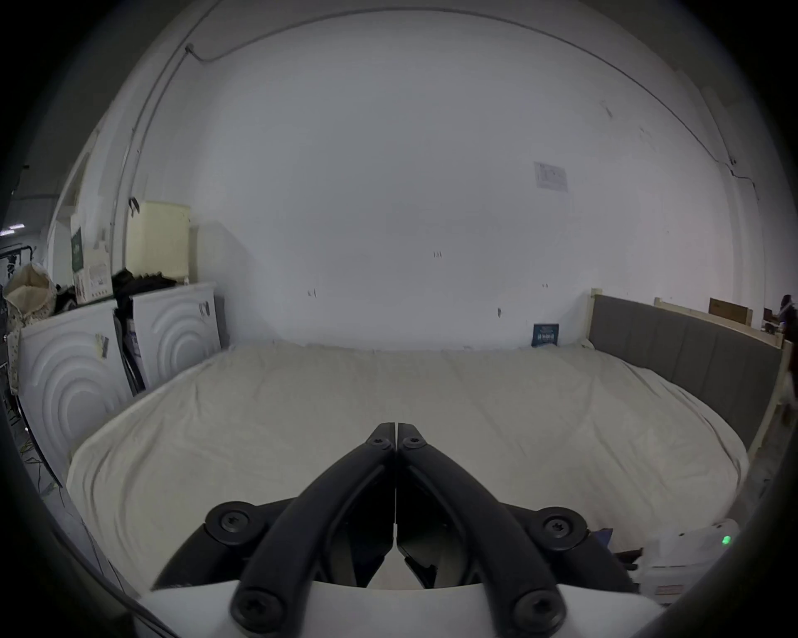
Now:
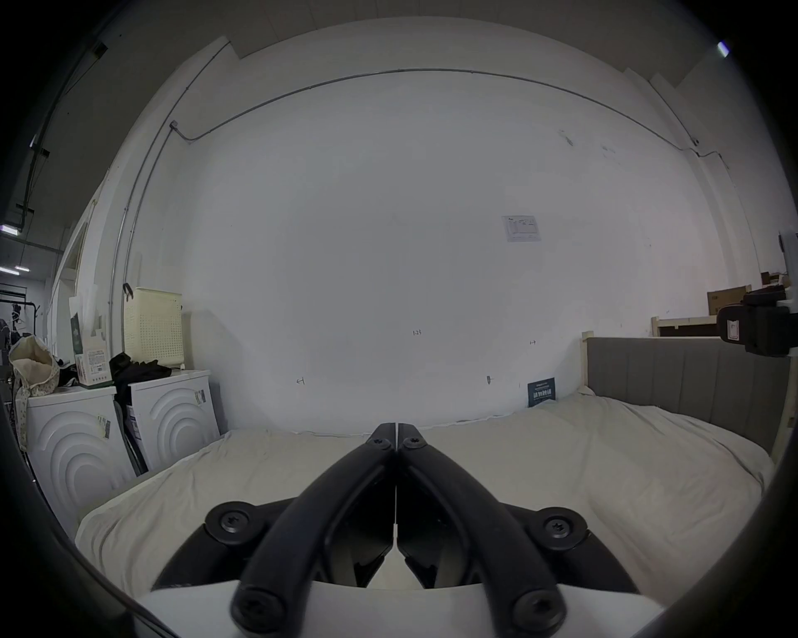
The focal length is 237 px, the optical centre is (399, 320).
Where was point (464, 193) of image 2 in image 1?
[500, 132]
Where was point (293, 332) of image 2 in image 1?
[309, 242]
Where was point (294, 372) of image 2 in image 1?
[306, 283]
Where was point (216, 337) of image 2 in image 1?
[225, 248]
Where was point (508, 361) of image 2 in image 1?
[520, 299]
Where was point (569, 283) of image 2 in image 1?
[586, 239]
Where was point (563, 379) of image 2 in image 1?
[566, 328]
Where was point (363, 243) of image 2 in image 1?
[393, 160]
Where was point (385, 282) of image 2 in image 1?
[412, 201]
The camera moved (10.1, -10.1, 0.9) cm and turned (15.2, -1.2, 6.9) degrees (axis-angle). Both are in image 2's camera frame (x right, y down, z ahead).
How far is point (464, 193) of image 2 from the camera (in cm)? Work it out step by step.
Match in image 1: (500, 132)
Lens distortion: too large to triangulate
Depth by eye ≈ 119.4 cm
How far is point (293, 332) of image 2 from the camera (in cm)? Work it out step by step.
Match in image 1: (309, 242)
Lens distortion: small
With the camera's turn undone = (309, 242) rotated by (-15.2, 1.2, -6.9) degrees = (314, 318)
Parallax in x = 314 - 293 = 21 px
Pixels from centre = 314 - 399 = -85 px
Depth = (focal length × move right - pixels from centre × move ahead) / parallax = (237 × 10.1 - (-85) × 0.9) / 21 = (2393.7 - (-76.5)) / 21 = 2470.2 / 21 = 117.6 cm
